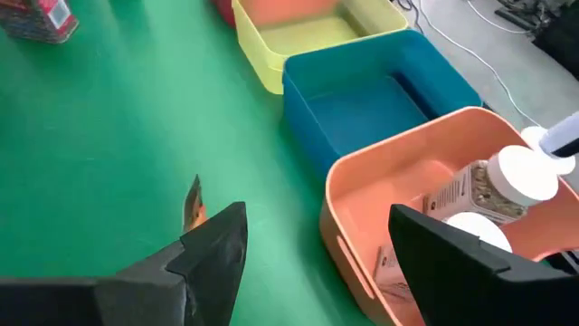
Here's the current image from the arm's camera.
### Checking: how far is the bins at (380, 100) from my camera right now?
37.2 cm.

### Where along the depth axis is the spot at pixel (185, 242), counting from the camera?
7.2 cm.

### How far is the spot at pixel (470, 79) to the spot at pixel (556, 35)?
87.4 cm.

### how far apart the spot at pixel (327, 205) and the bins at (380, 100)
21.8 cm.

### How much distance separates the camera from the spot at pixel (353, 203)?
29.4 cm.

